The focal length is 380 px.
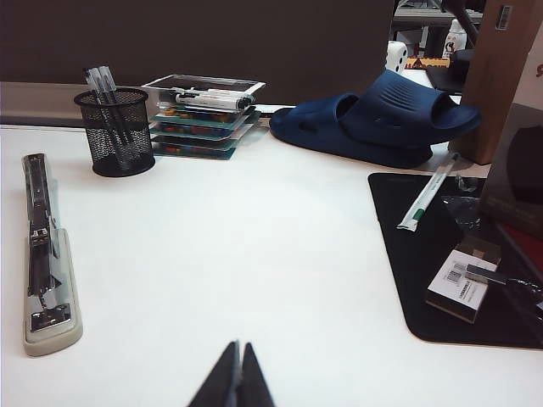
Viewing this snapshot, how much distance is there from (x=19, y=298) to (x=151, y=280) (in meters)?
0.10

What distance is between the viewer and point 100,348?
0.28m

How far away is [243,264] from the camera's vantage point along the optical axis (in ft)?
1.19

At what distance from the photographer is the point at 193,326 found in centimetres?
29.6

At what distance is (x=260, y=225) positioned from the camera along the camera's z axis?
1.377ft

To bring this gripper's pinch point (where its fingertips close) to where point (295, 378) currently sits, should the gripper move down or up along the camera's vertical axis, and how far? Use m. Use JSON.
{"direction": "down", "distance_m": 0.081}

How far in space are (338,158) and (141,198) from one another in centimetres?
28.9

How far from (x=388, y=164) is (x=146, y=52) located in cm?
49.7

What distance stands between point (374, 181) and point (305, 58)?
1.028 ft

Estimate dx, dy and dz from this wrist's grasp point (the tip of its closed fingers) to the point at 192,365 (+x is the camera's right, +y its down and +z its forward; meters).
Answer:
(-0.049, 0.075, 0.170)

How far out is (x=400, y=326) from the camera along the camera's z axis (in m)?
0.30

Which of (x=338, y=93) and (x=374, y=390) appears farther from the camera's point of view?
(x=338, y=93)

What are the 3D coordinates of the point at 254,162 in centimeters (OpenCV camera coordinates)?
(-3.3, -5.9, 56.6)

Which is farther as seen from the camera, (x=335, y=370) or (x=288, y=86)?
(x=288, y=86)

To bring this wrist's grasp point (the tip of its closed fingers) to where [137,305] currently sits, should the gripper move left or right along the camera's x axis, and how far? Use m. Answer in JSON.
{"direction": "left", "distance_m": 0.104}

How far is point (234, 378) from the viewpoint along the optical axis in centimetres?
8.4

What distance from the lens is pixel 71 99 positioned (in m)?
0.74

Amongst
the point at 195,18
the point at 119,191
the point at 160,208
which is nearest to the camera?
the point at 160,208

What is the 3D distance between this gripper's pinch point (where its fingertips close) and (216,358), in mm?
192

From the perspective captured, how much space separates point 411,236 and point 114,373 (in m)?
0.30

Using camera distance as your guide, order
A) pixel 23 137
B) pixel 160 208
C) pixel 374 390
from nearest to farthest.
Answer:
1. pixel 374 390
2. pixel 160 208
3. pixel 23 137

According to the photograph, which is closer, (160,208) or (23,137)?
(160,208)

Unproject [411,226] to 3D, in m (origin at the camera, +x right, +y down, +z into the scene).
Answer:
(0.141, 0.026, 0.405)

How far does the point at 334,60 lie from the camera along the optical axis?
701 millimetres

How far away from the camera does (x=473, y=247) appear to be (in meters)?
0.36

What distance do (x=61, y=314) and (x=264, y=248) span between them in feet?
0.59

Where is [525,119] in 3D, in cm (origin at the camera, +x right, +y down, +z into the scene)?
(23.6, -7.9, 36.7)
